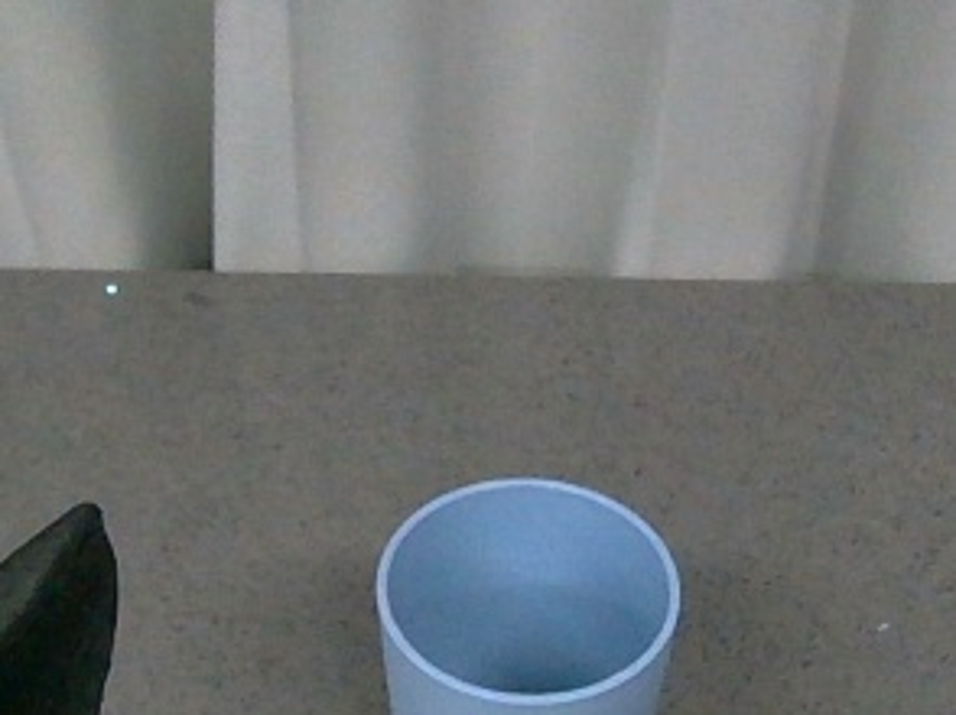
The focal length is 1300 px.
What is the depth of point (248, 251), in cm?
66.5
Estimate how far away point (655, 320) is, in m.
0.638
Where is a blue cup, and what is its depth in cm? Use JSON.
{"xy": [525, 586], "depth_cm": 39.1}
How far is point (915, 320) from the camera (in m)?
0.641
